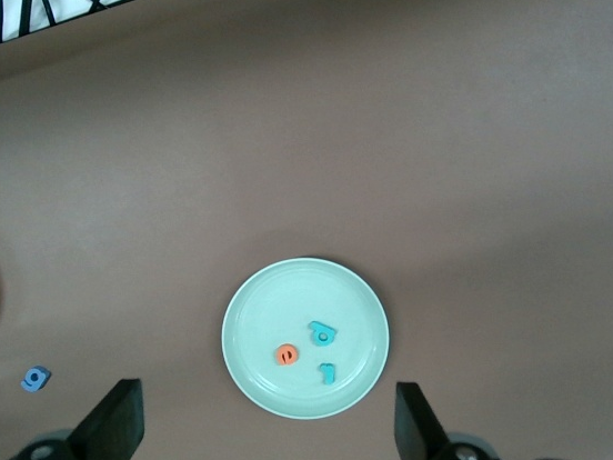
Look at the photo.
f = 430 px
For the fingertips to be even with the blue plate at (x=310, y=305), the arm must advance 14.0 in.
Relative to my fingers, the blue plate at (x=310, y=305) is on my right.
